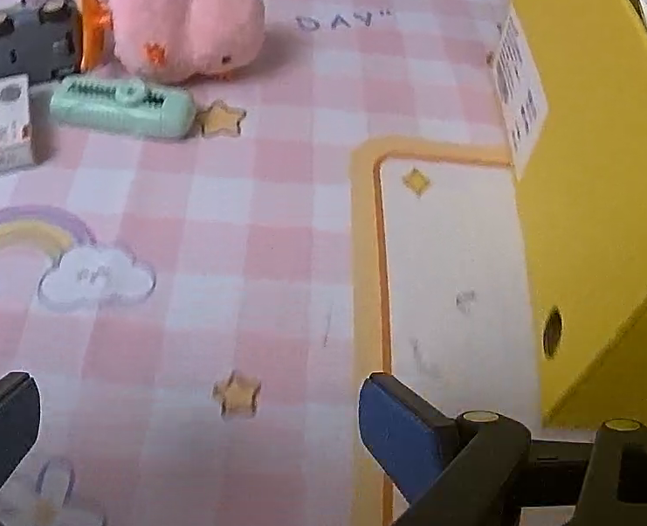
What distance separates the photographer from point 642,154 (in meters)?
0.180

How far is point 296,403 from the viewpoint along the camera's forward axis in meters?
0.229

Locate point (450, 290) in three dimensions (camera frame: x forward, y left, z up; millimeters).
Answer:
(267, -53, -11)

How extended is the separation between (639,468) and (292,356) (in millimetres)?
167

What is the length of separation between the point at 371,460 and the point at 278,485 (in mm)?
33

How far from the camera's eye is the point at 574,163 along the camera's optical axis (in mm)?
235

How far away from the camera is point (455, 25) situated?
1.302 feet

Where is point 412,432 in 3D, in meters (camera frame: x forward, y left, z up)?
(0.109, -0.016, -0.029)

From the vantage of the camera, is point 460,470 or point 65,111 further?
point 65,111

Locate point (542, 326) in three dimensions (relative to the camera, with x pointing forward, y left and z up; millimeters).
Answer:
(249, -88, -25)

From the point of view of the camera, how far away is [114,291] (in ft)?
0.809

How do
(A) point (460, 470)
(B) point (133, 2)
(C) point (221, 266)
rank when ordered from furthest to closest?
(B) point (133, 2)
(C) point (221, 266)
(A) point (460, 470)

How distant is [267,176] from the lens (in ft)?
0.963

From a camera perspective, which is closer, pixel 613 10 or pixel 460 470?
pixel 460 470

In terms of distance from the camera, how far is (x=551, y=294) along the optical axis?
0.244 meters

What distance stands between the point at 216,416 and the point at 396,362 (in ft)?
0.229

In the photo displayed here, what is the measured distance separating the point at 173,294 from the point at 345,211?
8.5cm

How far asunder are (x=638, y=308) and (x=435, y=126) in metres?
0.181

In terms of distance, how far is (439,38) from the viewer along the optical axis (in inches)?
15.13

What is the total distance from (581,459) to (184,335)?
17.6cm

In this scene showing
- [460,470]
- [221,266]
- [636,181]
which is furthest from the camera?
[221,266]

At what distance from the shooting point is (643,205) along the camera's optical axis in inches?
6.99

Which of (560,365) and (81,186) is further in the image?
(81,186)
